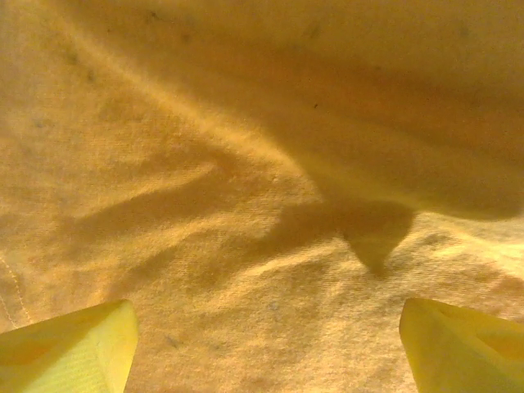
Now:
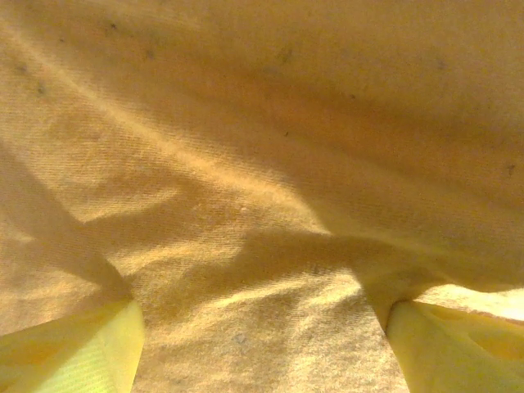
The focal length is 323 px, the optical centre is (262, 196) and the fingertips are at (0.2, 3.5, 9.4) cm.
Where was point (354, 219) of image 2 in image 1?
[380, 185]
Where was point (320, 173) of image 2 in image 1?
[347, 142]
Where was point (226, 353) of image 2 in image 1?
[261, 320]
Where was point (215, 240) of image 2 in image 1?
[250, 210]
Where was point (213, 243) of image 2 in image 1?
[247, 214]
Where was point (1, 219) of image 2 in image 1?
[57, 197]
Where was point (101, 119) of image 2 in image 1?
[144, 101]
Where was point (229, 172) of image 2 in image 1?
[262, 144]
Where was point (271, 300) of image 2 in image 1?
[303, 267]
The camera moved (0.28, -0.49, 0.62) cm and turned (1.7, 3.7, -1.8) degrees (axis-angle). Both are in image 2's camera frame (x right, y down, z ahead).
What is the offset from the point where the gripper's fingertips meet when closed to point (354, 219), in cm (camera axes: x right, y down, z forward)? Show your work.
Match in image 1: (380, 185)
Lens distortion: small
Without the rotation = (380, 185) rotated by (-1.7, -3.7, 1.8) degrees = (357, 198)
Disparity in y = 198 - 219 = -21 px
Pixels from centre = 198 - 196 = 2 px
Depth = (focal length × move down - pixels from centre × move ahead) / disparity = (323 × (-0.49) - 2 × 0.62) / (-21) = (-158.27 - 1.24) / (-21) = -159.51 / (-21) = 7.6 cm
Right of the camera = (x - centre x) × depth / focal length = (354 - 262) × 7.6 / 323 = 2.2 cm
Down from the camera = (y - centre y) × depth / focal length = (219 - 196) × 7.6 / 323 = 0.5 cm
Offset = (right, down, depth) - fingertips = (2.2, 0.5, 7.6) - (0.2, 3.5, 9.4) = (2.0, -3.0, -1.8) cm
Is that point where the fingertips would close? no
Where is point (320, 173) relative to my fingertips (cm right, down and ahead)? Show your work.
Match in image 1: (347, 142)
Lens distortion: small
Without the rotation = (347, 142) rotated by (-1.7, -3.7, 1.8) degrees = (326, 155)
Disparity in y = 155 - 173 = -18 px
Pixels from centre = 155 - 196 = -41 px
Depth = (focal length × move down - pixels from centre × move ahead) / disparity = (323 × (-0.49) - (-41) × 0.62) / (-18) = (-158.27 - (-25.42)) / (-18) = -132.85 / (-18) = 7.4 cm
Right of the camera = (x - centre x) × depth / focal length = (320 - 262) × 7.4 / 323 = 1.3 cm
Down from the camera = (y - centre y) × depth / focal length = (173 - 196) × 7.4 / 323 = -0.5 cm
Offset = (right, down, depth) - fingertips = (1.3, -0.5, 7.4) - (0.2, 3.5, 9.4) = (1.1, -4.0, -2.0) cm
Is that point where the fingertips would close? no
